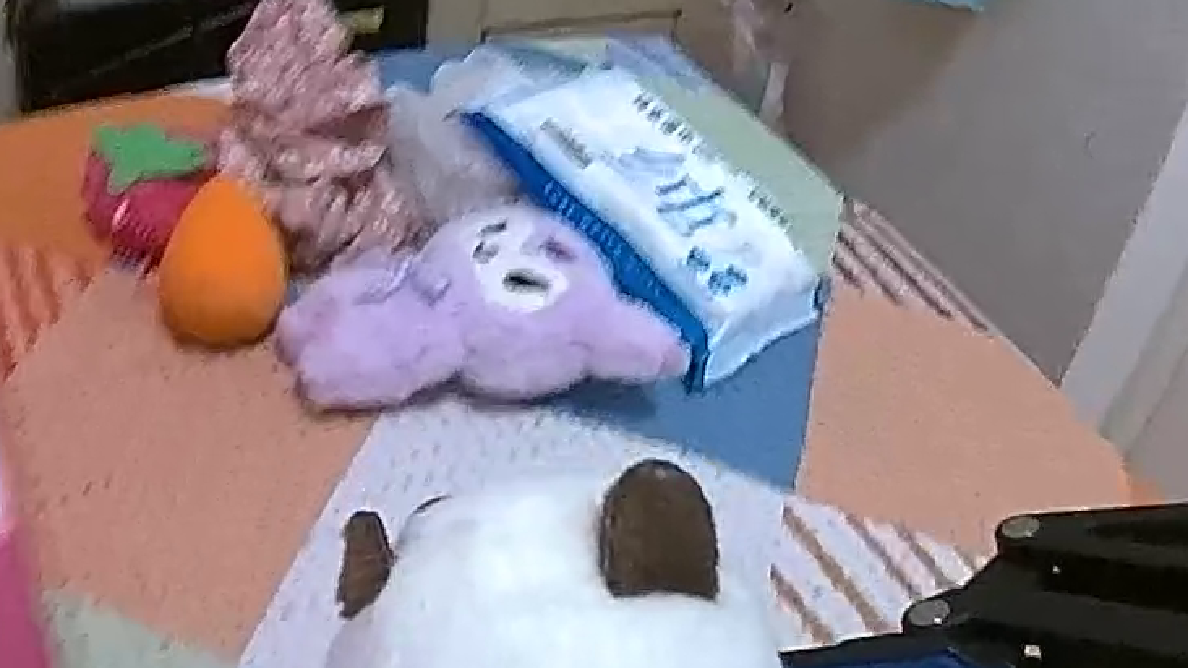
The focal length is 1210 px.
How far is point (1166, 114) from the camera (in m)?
0.86
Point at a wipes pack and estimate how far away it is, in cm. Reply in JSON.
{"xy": [660, 209], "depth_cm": 39.2}
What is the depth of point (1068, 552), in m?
0.20
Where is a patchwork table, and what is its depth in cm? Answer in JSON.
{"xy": [156, 469], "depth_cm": 33.5}
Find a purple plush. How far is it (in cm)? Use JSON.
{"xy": [480, 307], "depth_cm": 34.9}
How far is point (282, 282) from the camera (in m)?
0.37
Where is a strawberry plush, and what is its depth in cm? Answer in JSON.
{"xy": [132, 193], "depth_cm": 37.5}
